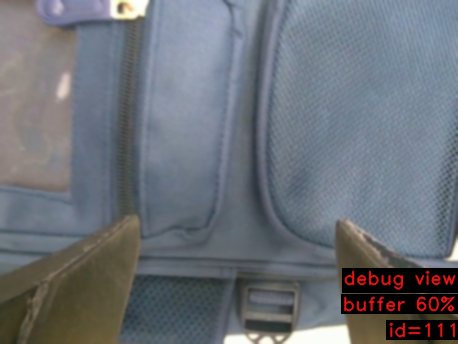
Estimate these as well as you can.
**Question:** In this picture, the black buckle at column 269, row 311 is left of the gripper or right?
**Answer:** Right.

